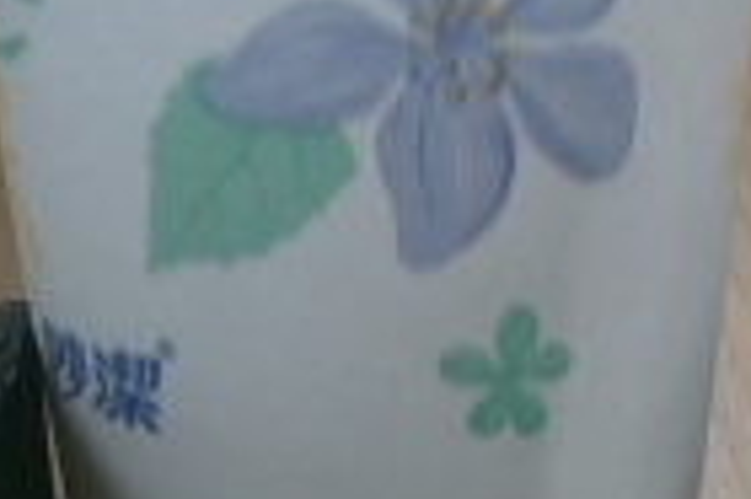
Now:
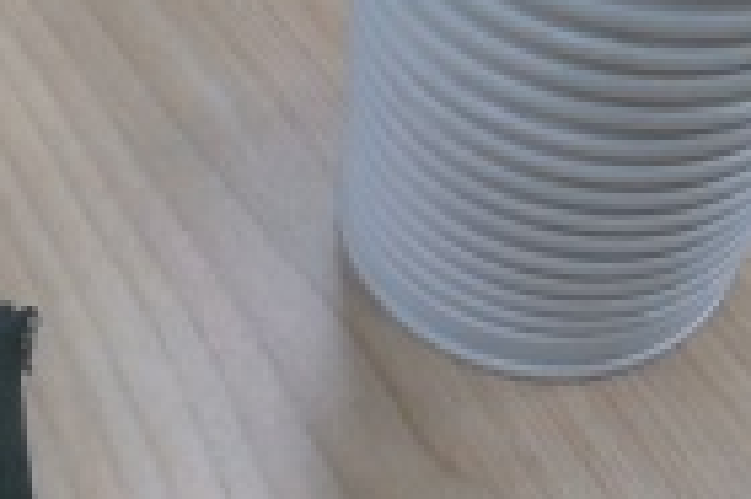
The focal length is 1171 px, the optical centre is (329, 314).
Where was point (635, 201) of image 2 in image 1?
out of view
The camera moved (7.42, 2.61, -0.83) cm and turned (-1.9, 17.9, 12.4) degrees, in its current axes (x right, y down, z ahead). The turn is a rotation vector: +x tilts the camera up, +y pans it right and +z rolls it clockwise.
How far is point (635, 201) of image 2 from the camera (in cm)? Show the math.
In image 1: out of view, so can't triangulate
Depth by eye ~ 15.3 cm
